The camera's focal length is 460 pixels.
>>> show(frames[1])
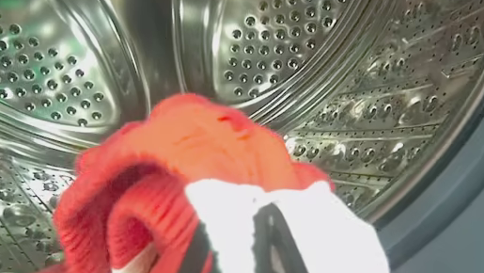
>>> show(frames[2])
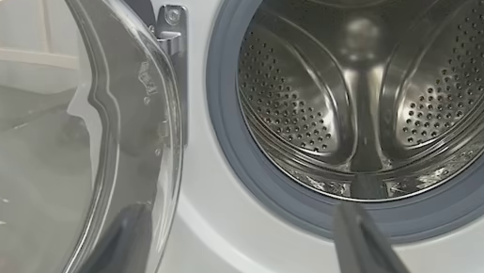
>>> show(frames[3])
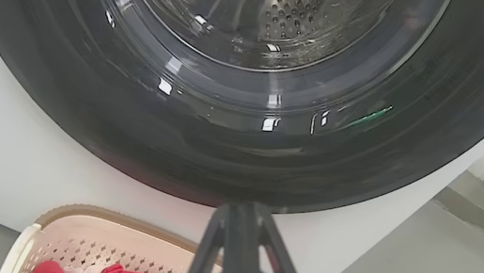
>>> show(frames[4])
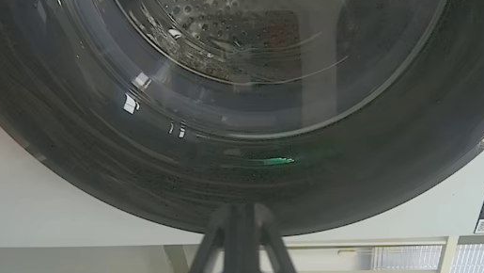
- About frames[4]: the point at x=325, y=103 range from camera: 42cm
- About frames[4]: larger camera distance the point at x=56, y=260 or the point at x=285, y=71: The point at x=56, y=260
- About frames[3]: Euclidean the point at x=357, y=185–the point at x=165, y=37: 24cm
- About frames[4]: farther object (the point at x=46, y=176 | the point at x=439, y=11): The point at x=46, y=176
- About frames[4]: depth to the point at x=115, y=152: 42cm
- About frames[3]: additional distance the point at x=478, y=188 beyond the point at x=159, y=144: 127cm
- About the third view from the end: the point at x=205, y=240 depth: 52cm
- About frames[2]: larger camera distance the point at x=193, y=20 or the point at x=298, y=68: The point at x=298, y=68
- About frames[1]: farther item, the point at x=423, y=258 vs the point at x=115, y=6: The point at x=115, y=6
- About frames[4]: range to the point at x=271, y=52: 42cm
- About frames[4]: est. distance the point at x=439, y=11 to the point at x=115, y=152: 29cm
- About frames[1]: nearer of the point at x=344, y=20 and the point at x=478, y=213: The point at x=478, y=213
